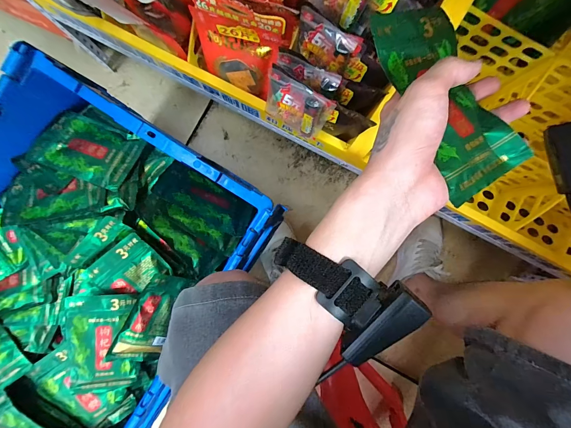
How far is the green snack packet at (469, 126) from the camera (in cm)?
22.3
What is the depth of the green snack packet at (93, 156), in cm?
43.4
